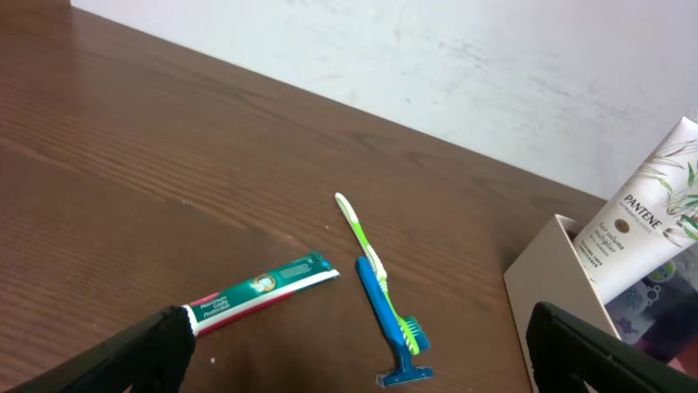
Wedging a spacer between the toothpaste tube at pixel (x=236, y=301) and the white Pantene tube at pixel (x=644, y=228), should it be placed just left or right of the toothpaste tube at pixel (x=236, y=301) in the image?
right
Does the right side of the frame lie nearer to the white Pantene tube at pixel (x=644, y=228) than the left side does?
yes
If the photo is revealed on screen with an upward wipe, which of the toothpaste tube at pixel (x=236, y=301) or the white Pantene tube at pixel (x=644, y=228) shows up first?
the toothpaste tube
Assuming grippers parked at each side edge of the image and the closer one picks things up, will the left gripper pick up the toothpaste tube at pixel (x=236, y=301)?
yes
